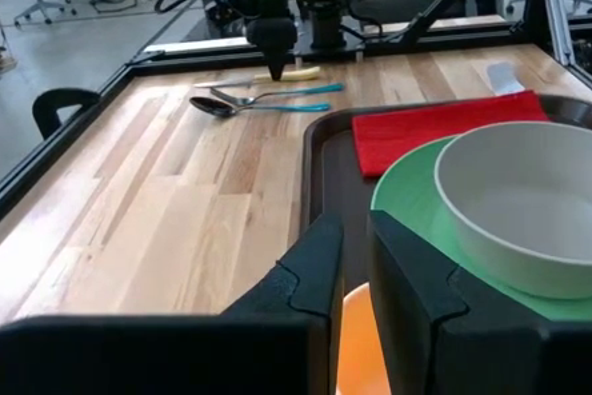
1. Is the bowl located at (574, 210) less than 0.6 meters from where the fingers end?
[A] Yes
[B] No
A
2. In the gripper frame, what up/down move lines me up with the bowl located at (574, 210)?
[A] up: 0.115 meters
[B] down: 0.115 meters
B
